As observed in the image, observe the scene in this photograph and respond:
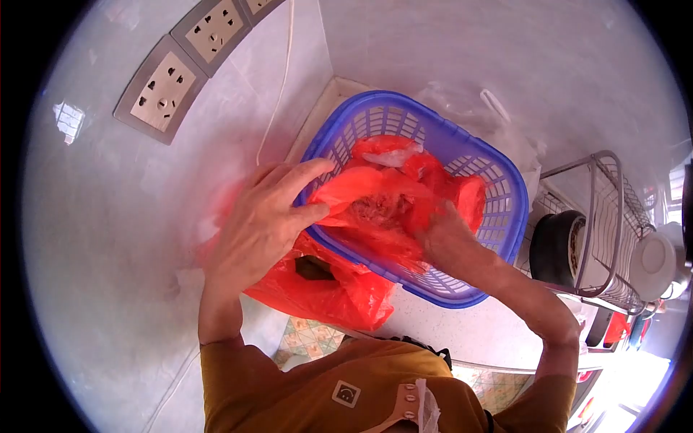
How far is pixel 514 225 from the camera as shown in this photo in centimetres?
30.4

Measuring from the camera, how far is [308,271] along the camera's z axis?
463 millimetres

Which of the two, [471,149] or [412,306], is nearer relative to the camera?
[471,149]

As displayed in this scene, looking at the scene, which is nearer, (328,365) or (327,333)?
(328,365)

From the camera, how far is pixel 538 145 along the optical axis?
13.73 inches

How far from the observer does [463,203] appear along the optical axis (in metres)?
0.33

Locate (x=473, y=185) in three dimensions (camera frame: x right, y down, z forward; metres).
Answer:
(0.181, -0.048, 0.328)

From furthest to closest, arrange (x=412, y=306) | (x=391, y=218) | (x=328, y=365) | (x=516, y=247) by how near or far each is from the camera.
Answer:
(x=412, y=306), (x=391, y=218), (x=516, y=247), (x=328, y=365)

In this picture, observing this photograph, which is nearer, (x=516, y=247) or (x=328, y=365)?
(x=328, y=365)

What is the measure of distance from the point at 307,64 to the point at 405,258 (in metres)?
0.43

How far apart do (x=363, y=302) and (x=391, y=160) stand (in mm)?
286

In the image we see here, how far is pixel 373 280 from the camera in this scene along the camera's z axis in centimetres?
39.3

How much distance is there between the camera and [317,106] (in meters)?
0.48

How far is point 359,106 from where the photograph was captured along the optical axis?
0.32m

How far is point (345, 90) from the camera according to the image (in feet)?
1.62

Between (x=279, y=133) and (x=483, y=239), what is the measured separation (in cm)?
44.2

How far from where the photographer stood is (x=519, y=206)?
301 millimetres

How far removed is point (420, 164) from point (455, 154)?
81 millimetres

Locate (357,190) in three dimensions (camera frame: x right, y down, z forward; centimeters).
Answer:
(-0.6, -3.1, 28.0)

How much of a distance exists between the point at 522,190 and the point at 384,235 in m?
0.27

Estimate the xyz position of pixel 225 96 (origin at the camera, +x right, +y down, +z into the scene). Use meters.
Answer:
(-0.174, -0.150, 0.213)

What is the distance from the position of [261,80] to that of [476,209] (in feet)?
1.51

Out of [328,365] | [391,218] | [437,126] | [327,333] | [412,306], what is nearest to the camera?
[328,365]
